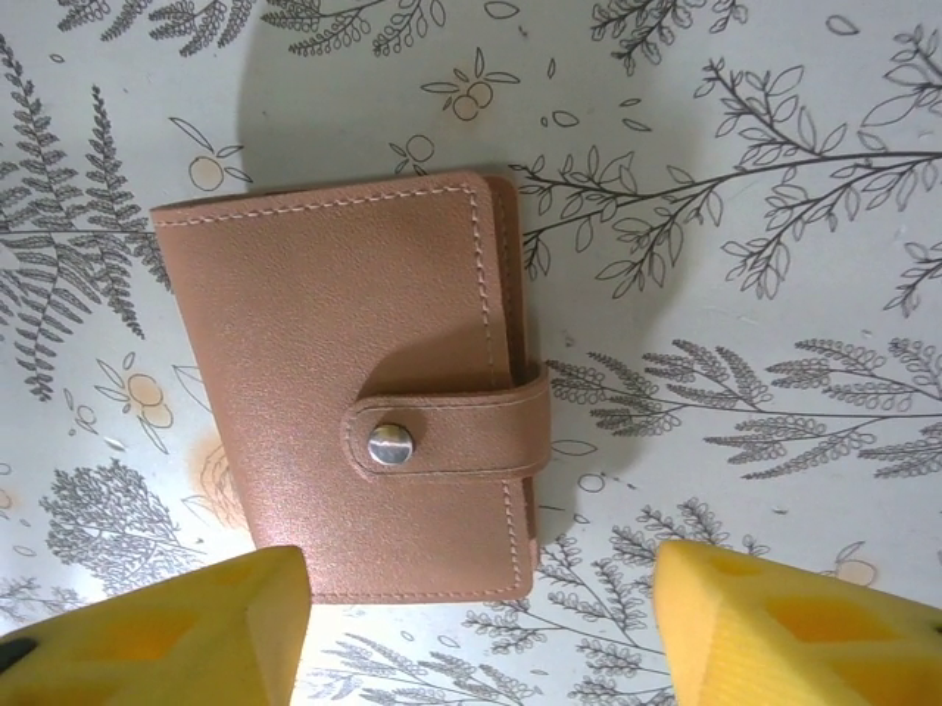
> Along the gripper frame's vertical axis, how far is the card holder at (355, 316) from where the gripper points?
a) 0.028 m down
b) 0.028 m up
b
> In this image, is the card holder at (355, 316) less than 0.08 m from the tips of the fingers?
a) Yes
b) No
a
